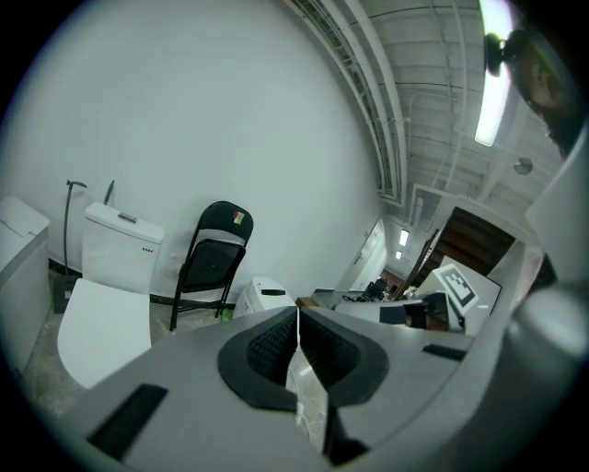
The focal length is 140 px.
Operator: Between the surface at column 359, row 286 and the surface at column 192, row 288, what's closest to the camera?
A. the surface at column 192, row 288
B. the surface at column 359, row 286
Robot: A. the surface at column 192, row 288
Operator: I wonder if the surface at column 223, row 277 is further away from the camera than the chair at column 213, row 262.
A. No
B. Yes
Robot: B. Yes
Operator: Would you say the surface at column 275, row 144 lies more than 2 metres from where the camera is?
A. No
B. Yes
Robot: A. No
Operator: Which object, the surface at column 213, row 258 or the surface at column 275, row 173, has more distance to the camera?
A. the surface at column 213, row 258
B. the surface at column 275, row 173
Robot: B. the surface at column 275, row 173
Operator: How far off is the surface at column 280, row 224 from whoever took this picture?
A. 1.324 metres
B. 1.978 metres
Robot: A. 1.324 metres
